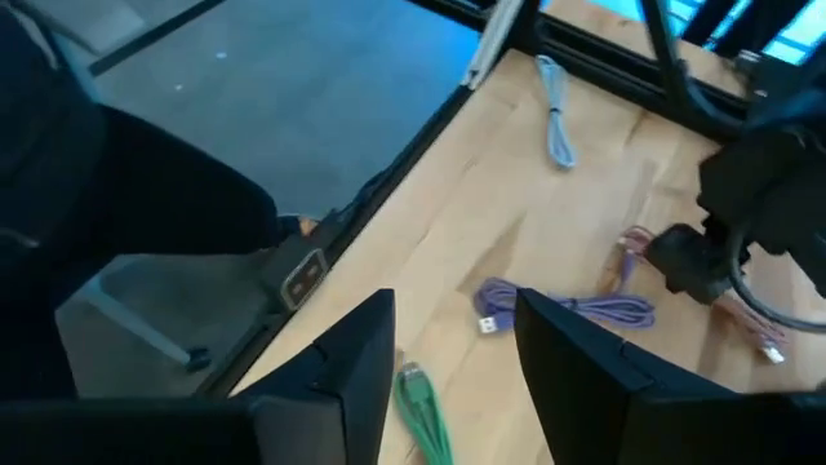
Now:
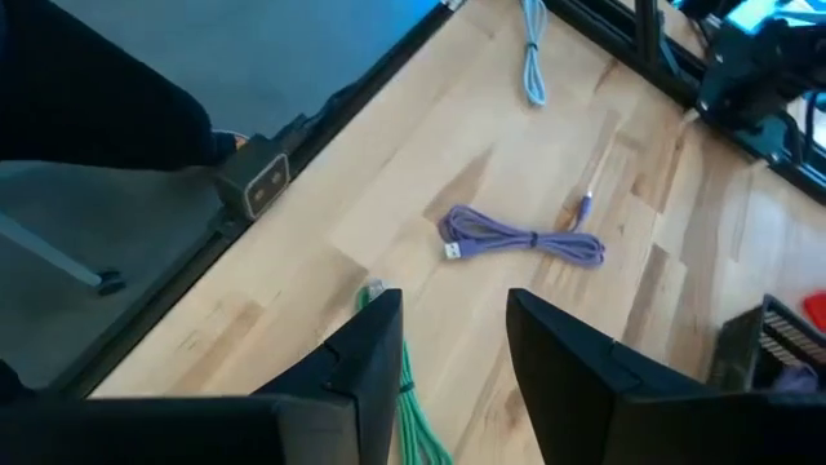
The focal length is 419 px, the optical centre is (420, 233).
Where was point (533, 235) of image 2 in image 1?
[572, 301]
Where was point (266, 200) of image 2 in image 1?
[306, 291]
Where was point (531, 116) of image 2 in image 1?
[561, 179]
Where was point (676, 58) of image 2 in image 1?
[711, 101]
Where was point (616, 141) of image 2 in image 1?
[656, 192]
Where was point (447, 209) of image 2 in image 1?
[480, 283]
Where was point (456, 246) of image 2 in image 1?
[491, 320]
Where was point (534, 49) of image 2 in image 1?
[557, 114]
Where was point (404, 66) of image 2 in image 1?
[430, 148]
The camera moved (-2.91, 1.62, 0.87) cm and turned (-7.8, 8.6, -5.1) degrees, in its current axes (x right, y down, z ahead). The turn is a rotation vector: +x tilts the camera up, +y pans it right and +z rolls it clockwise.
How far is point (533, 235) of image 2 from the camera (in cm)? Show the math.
Match in image 1: (572, 301)
Lens distortion: small
With the camera's turn undone = (572, 301) rotated by (7.8, -8.6, 5.1) degrees = (499, 252)
Disparity in x = 499 - 533 = -34 px
Pixels from centre = 499 - 420 = 79 px
Depth = (focal length * move right - pixels from centre * move ahead) / disparity = (419 * (-2.91) - 79 * 0.87) / (-34) = (-1219.29 - 68.73) / (-34) = -1288.02 / (-34) = 37.9 cm
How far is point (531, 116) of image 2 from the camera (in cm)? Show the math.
Match in image 1: (561, 179)
Lens distortion: small
With the camera's turn undone = (561, 179) rotated by (7.8, -8.6, 5.1) degrees = (503, 133)
Disparity in x = 503 - 531 = -28 px
Pixels from centre = 503 - 420 = 83 px
Depth = (focal length * move right - pixels from centre * move ahead) / disparity = (419 * (-2.91) - 83 * 0.87) / (-28) = (-1219.29 - 72.21) / (-28) = -1291.5 / (-28) = 46.1 cm
